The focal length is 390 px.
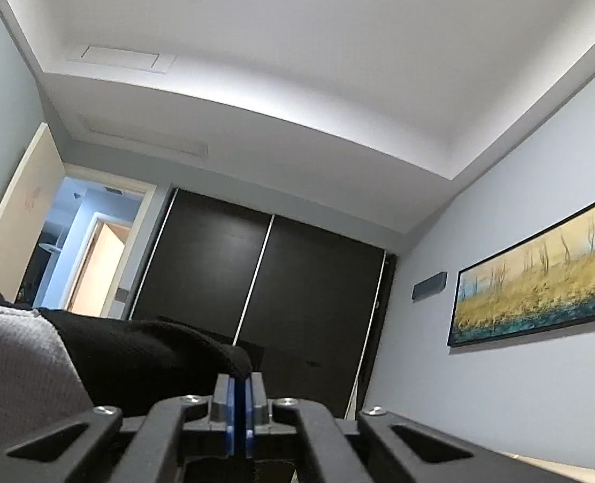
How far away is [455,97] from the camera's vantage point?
212.4 centimetres

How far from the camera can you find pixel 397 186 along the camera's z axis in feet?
8.612

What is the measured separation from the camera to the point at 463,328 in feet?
5.792

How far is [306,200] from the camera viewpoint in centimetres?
309.8

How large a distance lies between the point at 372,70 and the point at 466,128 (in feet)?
2.254

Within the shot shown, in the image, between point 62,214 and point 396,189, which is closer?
point 396,189

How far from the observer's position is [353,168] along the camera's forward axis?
2.575 metres

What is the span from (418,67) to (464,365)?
5.029 feet

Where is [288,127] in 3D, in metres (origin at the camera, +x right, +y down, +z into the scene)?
(-0.043, -0.682, 2.366)

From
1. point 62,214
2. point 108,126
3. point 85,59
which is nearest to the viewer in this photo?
point 85,59

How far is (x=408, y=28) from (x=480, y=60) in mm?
414

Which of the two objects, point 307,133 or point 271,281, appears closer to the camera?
point 307,133

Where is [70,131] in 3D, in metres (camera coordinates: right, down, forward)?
(-1.826, -0.962, 2.887)

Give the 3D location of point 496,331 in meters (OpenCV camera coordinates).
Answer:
(0.834, 0.345, 1.505)

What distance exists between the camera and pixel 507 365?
134.5 centimetres

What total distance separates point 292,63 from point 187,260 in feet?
4.975

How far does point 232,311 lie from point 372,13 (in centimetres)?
204.6

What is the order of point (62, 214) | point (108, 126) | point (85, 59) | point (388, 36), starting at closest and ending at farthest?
1. point (388, 36)
2. point (85, 59)
3. point (108, 126)
4. point (62, 214)

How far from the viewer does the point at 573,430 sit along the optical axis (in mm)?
891

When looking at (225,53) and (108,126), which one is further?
(108,126)

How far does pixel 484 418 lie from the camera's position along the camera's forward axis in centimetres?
132.5

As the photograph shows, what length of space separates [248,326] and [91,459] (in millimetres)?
2692

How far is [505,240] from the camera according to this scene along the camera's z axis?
1712 mm
